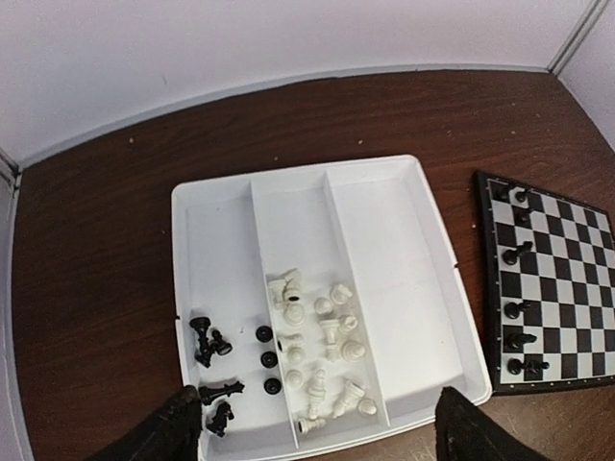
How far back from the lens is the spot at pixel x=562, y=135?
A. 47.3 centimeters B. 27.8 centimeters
A. 47.3 centimeters
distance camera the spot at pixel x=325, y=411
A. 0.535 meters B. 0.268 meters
B. 0.268 meters
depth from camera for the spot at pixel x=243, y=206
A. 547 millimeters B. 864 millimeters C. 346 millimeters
C. 346 millimeters
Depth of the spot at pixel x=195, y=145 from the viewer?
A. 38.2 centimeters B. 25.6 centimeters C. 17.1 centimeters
A. 38.2 centimeters
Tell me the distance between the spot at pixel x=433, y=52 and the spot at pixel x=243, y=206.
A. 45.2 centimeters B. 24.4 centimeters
A. 45.2 centimeters
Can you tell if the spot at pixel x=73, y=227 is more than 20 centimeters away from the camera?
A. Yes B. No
A. Yes
